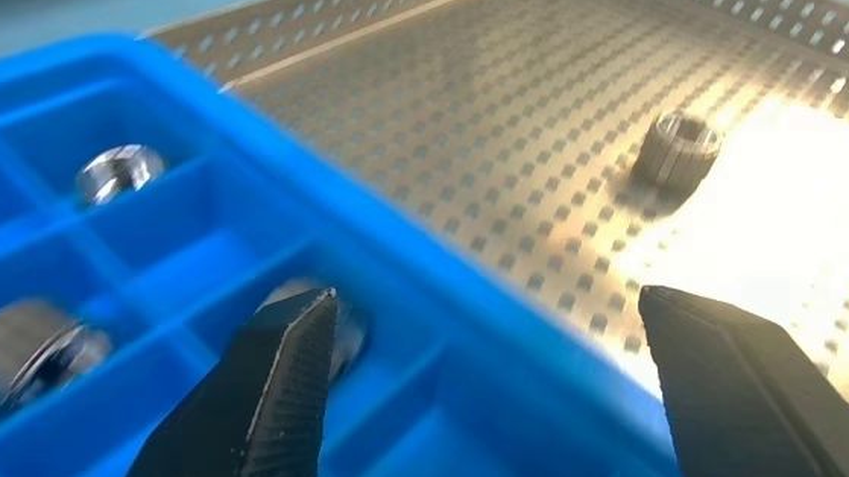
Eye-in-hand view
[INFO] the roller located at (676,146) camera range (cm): 27.3
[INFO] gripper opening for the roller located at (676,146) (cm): 3.4
